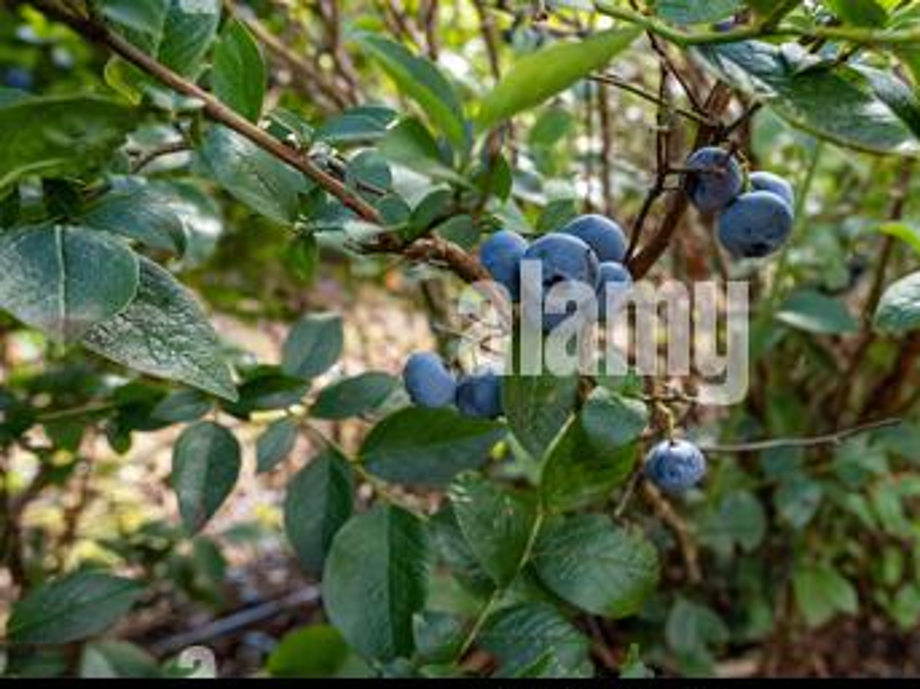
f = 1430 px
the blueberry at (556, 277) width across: 16 mm
